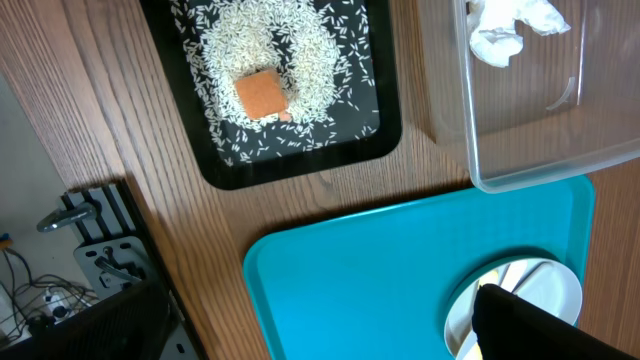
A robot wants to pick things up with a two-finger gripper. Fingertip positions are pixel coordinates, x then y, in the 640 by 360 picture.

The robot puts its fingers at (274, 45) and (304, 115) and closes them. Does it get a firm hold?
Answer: No

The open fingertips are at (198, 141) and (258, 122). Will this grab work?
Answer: No

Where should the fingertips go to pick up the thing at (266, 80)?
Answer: [[232, 103], [293, 82]]

